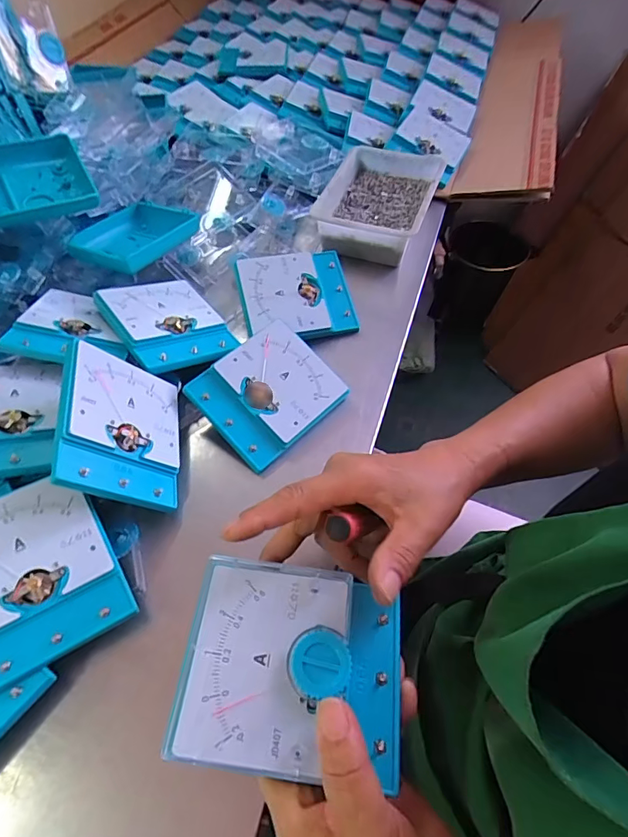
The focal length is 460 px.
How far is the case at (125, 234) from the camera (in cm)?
49.7
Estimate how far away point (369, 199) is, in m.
0.54
